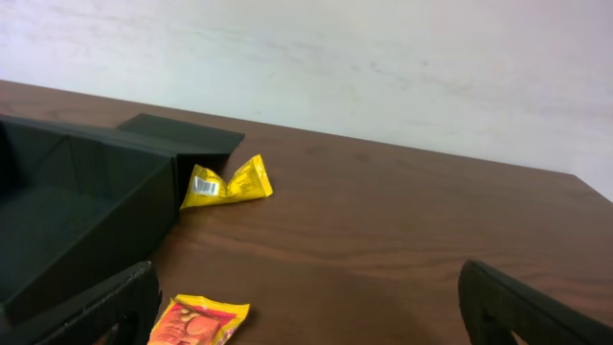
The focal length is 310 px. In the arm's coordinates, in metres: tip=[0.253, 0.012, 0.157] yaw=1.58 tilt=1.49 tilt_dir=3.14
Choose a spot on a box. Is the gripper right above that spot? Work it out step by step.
Box: at (94, 180)
Going straight down, the gripper lands: below the picture
Offset right in the picture ≈ -0.220 m
Offset up in the picture ≈ 0.228 m
Picture right, in the arm's axes = (cos(yaw), sin(yaw)) = (cos(1.58), sin(1.58)) = (-0.009, 1.000)
Picture up, in the arm's axes = (-sin(yaw), cos(yaw)) = (-1.000, -0.009)
Move = offset right * picture right + offset up * picture up = -0.220 * (-0.009, 1.000) + 0.228 * (-1.000, -0.009) = (-0.226, -0.222) m
Target = tip + move = (0.253, 0.012) + (-0.226, -0.222) = (0.027, -0.210) m
Length of the move = sqrt((-0.226)^2 + (-0.222)^2) = 0.317 m
Lined up (within 0.02 m)? 0.317 >= 0.02, so no
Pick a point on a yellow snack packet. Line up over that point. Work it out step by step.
Yellow snack packet: at (247, 187)
Going straight down, the gripper lands: below the picture
Offset right in the picture ≈ -0.055 m
Offset up in the picture ≈ 0.263 m
Picture right, in the arm's axes = (cos(yaw), sin(yaw)) = (cos(1.58), sin(1.58)) = (-0.009, 1.000)
Picture up, in the arm's axes = (-sin(yaw), cos(yaw)) = (-1.000, -0.009)
Move = offset right * picture right + offset up * picture up = -0.055 * (-0.009, 1.000) + 0.263 * (-1.000, -0.009) = (-0.263, -0.057) m
Target = tip + move = (0.253, 0.012) + (-0.263, -0.057) = (-0.010, -0.045) m
Length of the move = sqrt((-0.263)^2 + (-0.057)^2) = 0.269 m
Lined up before moving (within 0.02 m)? 0.269 >= 0.02, so no
